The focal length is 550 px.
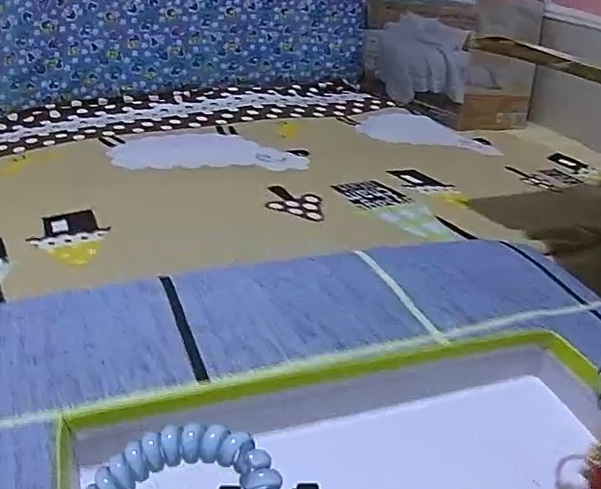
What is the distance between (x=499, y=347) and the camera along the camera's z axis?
29.5cm

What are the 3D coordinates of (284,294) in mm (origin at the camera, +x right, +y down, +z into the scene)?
(-11, 35, 376)

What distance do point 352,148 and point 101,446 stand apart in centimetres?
88.3

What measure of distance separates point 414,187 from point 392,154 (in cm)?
19.9

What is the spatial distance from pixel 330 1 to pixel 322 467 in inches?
56.81

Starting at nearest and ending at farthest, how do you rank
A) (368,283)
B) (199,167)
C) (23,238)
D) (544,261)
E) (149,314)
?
(149,314) < (368,283) < (544,261) < (23,238) < (199,167)

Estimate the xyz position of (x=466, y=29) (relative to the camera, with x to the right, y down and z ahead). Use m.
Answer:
(0.391, -0.525, 1.187)

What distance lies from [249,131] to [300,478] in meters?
0.963

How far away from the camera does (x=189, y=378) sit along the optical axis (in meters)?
0.289

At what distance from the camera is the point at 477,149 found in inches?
44.59

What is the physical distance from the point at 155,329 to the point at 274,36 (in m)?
1.249

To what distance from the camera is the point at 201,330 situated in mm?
331

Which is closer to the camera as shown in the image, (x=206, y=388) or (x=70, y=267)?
(x=206, y=388)

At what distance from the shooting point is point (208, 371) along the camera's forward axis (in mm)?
296

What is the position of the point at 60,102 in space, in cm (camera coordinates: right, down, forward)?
(-56.9, -37.1, 121.1)

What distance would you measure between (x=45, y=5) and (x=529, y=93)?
1.243 meters

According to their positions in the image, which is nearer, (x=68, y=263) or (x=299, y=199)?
(x=68, y=263)

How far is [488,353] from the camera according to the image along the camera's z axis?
293 millimetres

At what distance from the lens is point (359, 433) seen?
0.258 meters

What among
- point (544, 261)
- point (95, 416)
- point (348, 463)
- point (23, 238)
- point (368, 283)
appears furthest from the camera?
point (23, 238)

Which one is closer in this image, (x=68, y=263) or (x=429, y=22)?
(x=68, y=263)

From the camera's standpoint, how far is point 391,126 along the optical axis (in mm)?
1226

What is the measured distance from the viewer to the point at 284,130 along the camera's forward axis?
113.4 cm
